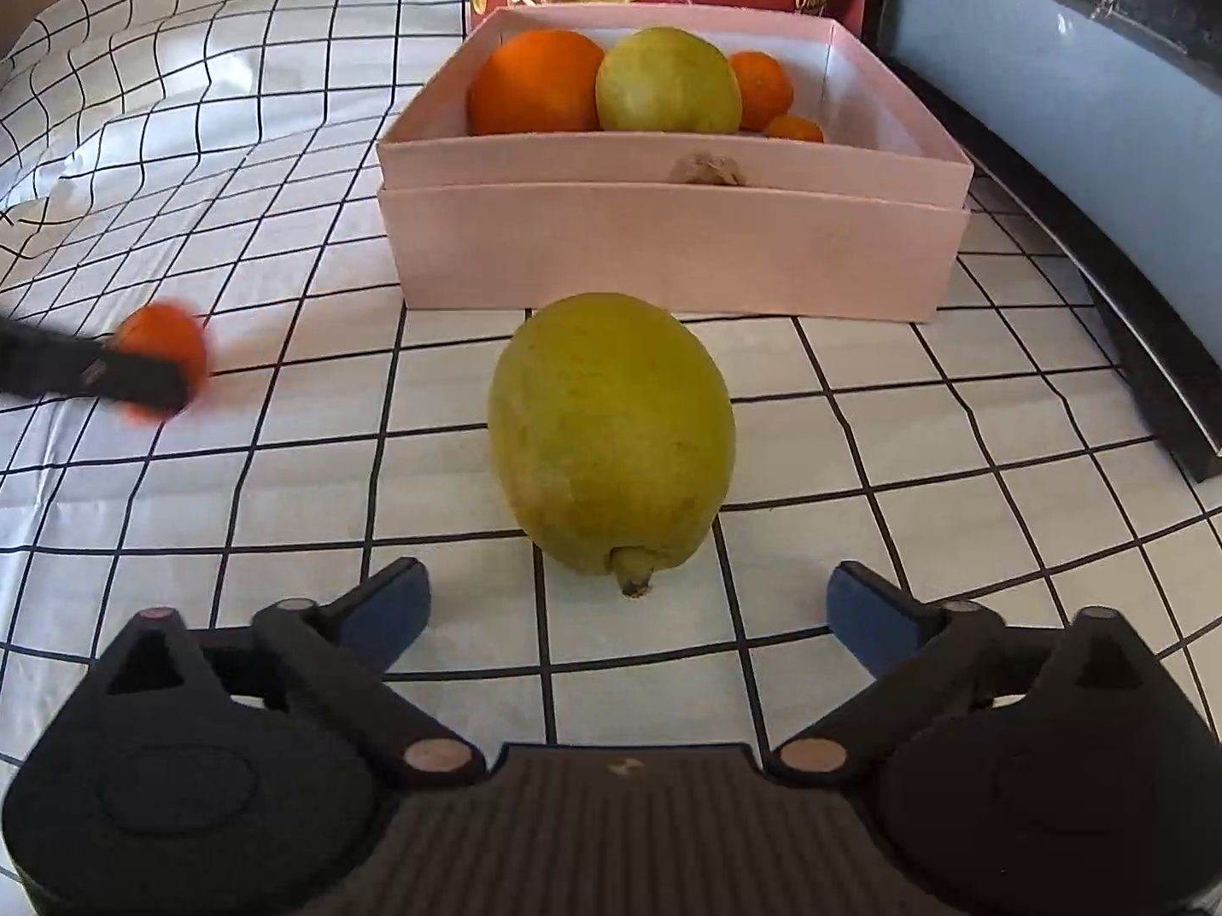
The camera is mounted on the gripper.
left or right: which way does the yellow-green fruit at (607, 407) go to reach the pink box at (849, 226)?
A. right
B. left
A.
Which direction, right or left, gets the pink box at (849, 226) over to the green-yellow fruit at (663, 79)?
A. left
B. right
A.
Looking at the yellow-green fruit at (607, 407), would the green-yellow fruit at (663, 79) have to come closer to the camera or go farther from it to end up there?
A. farther
B. closer
B.
The gripper's maximum opening is 8 centimetres. Is the yellow-green fruit at (607, 407) narrow enough to go between the fingers?
A. No
B. Yes
B.
